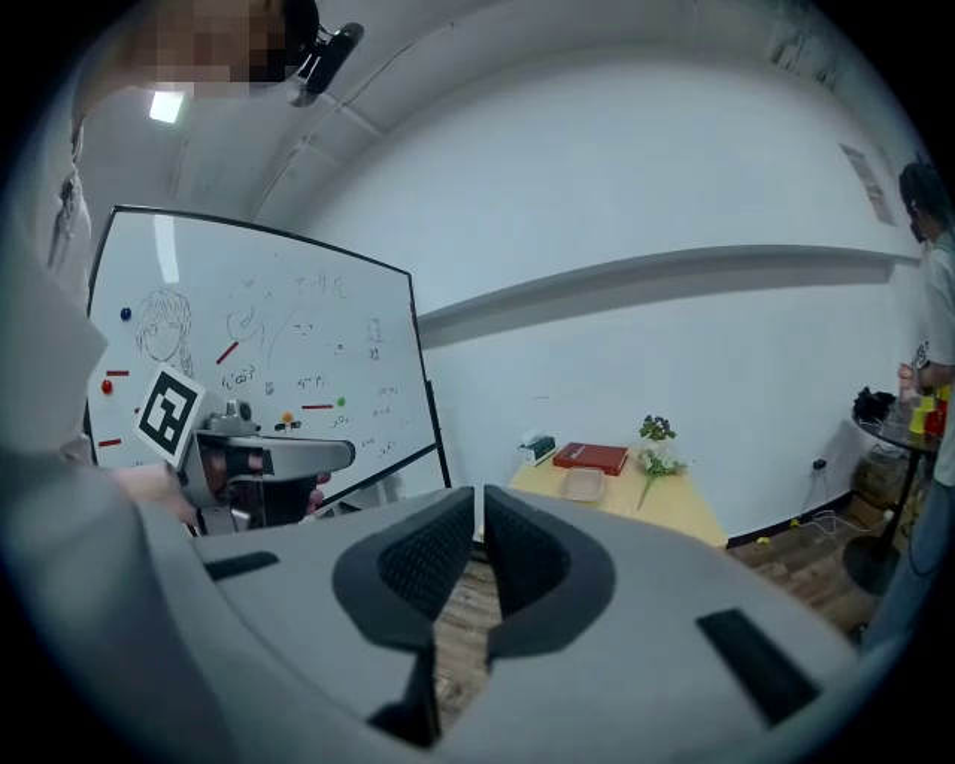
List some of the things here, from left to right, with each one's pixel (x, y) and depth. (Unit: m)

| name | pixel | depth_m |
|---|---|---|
| clear plastic container | [579, 484] | 0.621 |
| red book | [611, 460] | 0.692 |
| white flower bouquet | [655, 457] | 0.588 |

